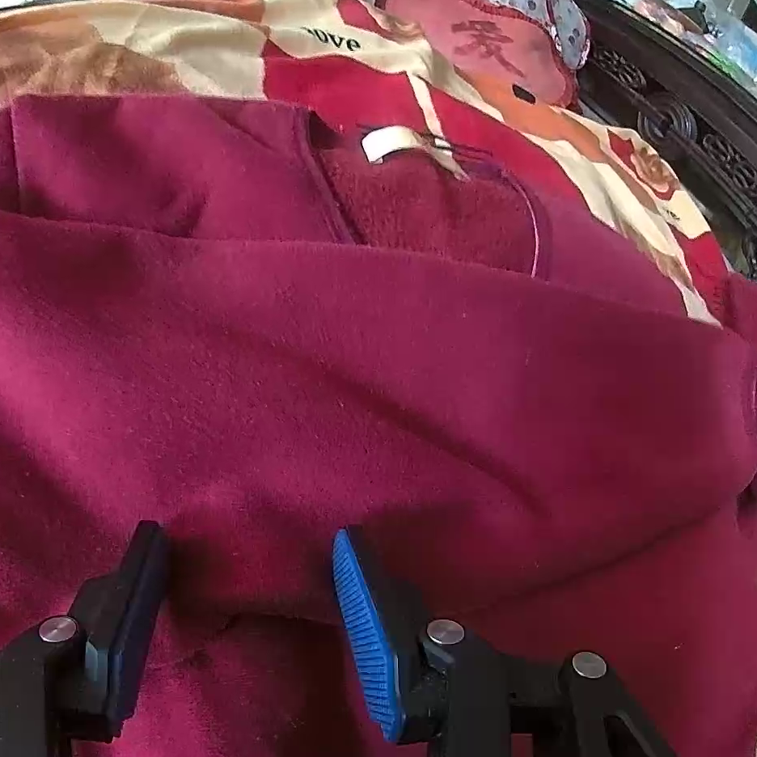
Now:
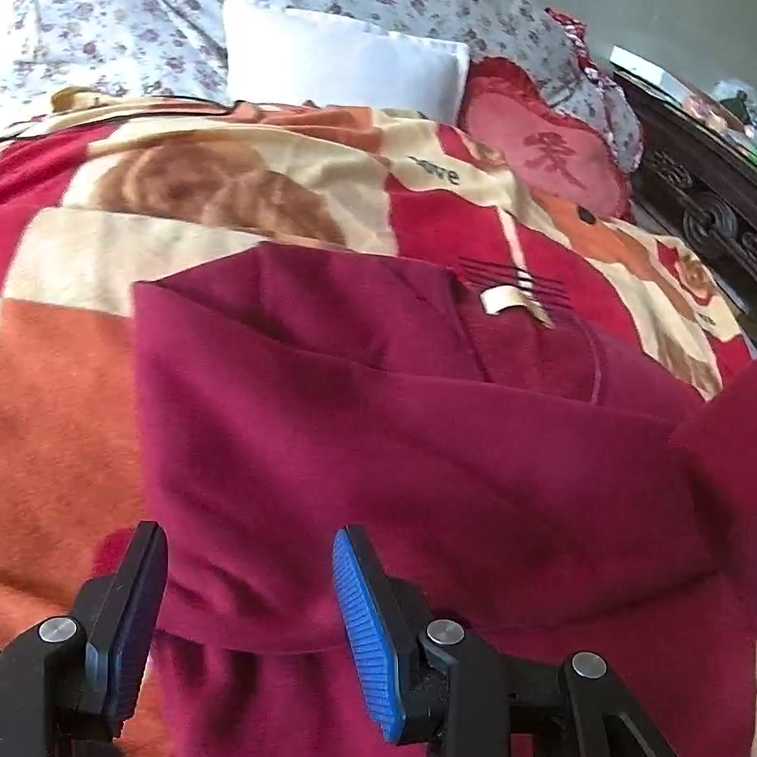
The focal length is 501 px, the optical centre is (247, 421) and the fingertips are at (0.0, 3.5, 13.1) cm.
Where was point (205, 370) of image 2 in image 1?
out of view
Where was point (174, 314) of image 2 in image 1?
out of view
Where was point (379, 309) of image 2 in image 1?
[190, 158]
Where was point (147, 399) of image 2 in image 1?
out of view
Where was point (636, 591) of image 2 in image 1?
[614, 546]
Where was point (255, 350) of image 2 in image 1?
out of view
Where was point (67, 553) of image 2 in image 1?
out of view
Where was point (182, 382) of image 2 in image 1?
out of view
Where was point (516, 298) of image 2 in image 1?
[413, 141]
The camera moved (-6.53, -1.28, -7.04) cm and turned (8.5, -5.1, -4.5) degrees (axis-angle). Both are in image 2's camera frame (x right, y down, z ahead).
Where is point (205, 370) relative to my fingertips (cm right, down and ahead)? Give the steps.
Same point in image 1: out of view, so can't triangulate
Estimated depth ≈ 20.9 cm
Right of the camera = (x - centre x) * depth / focal length = (205 - 247) * 20.9 / 501 = -1.8 cm
Down from the camera = (y - centre y) * depth / focal length = (370 - 421) * 20.9 / 501 = -2.1 cm
Offset = (right, down, depth) - fingertips = (-1.8, -2.1, 20.9) - (0.0, 3.5, 13.1) = (-1.8, -5.6, 7.8) cm
Is that point where the fingertips would close? no
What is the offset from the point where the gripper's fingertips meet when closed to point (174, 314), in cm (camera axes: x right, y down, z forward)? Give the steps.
Same point in image 1: out of view, so can't triangulate
Estimated depth ≈ 20.7 cm
Right of the camera = (x - centre x) * depth / focal length = (174 - 247) * 20.7 / 501 = -3.0 cm
Down from the camera = (y - centre y) * depth / focal length = (314 - 421) * 20.7 / 501 = -4.4 cm
Offset = (right, down, depth) - fingertips = (-3.0, -4.4, 20.7) - (0.0, 3.5, 13.1) = (-3.0, -7.9, 7.6) cm
Is that point where the fingertips would close? no
